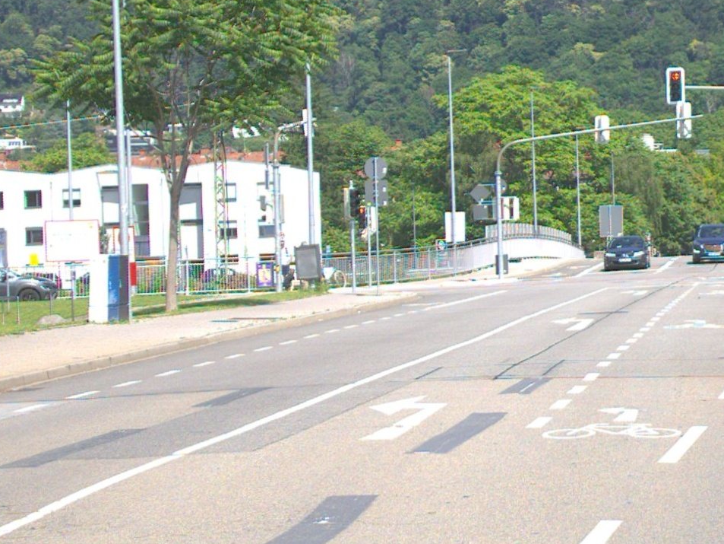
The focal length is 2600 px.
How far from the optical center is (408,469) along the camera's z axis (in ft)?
52.0

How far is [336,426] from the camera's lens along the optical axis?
1939 cm

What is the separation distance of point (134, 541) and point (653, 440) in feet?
18.7

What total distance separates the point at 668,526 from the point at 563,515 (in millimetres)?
688

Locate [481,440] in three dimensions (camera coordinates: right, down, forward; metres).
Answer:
(0.81, 1.14, 17.80)

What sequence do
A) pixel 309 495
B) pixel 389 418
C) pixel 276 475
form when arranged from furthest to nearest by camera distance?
pixel 389 418 → pixel 276 475 → pixel 309 495

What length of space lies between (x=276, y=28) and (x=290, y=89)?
51.4 inches

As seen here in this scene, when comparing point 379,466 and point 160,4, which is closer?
point 379,466

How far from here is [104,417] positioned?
21946 millimetres

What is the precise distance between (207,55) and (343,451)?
36.8 metres

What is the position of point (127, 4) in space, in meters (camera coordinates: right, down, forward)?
(-4.79, -5.42, 53.48)

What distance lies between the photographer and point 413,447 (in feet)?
56.5

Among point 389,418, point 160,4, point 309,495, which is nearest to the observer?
point 309,495

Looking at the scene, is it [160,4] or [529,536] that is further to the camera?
[160,4]

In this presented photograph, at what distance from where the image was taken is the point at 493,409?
20462mm

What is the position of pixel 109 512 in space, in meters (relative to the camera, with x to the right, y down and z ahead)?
(-1.36, 1.29, 14.16)

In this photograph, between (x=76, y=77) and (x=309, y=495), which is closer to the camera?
(x=309, y=495)

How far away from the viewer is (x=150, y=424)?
2064cm

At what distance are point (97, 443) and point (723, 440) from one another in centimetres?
464

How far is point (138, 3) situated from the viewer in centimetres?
4664

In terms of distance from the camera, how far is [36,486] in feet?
52.4

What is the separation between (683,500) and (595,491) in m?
0.64

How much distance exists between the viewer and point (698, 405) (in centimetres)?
2051
